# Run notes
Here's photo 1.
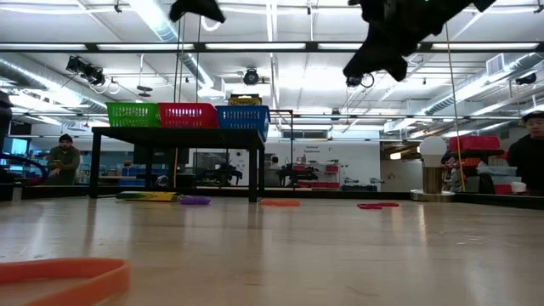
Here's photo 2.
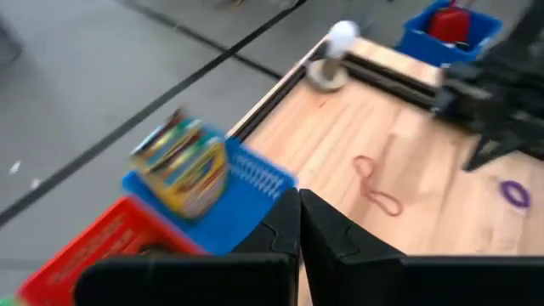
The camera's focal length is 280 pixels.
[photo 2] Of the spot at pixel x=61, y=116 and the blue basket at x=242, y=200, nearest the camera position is the blue basket at x=242, y=200.
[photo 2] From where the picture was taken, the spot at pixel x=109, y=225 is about 27.1 centimeters away.
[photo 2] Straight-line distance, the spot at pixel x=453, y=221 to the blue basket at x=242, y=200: 39.6 centimeters.
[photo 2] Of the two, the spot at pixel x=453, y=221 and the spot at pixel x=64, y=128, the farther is the spot at pixel x=64, y=128.
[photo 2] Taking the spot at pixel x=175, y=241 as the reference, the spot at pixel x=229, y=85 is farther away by 166.7 centimeters.
